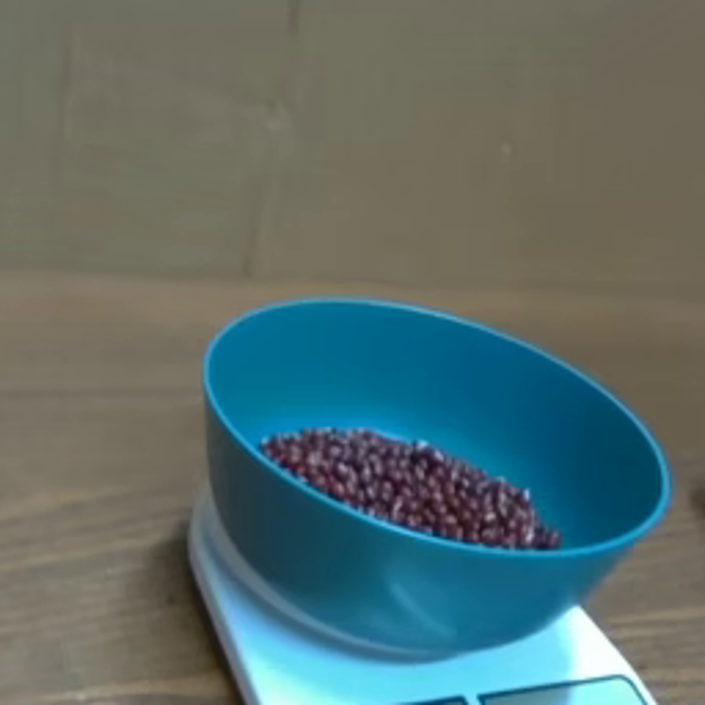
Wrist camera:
width (the teal bowl): 16.0 centimeters
the teal bowl camera depth: 39.6 centimeters
